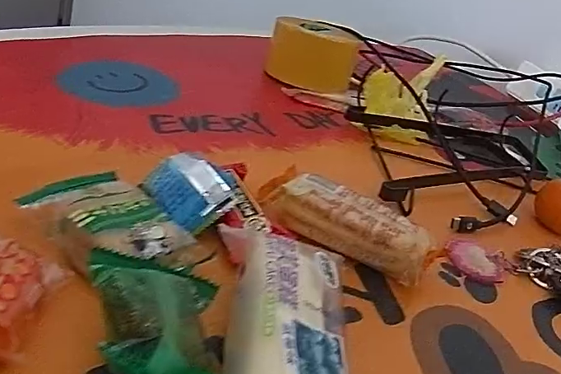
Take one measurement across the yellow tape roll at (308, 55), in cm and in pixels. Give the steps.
True span ≈ 7.7 cm
Edges: (269, 44), (354, 67)
Span in the image = √((354 - 269)² + (67 - 44)²) = 88 px
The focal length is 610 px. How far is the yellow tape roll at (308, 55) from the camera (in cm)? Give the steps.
Depth = focal length · true span / span in the image = 610 · 7.7 / 88 = 53.4 cm
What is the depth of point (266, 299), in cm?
23.2
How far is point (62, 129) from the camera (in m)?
0.38
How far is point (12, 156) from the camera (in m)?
0.34
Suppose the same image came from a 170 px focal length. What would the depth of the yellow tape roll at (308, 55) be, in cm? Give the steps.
Depth = focal length · true span / span in the image = 170 · 7.7 / 88 = 14.9 cm
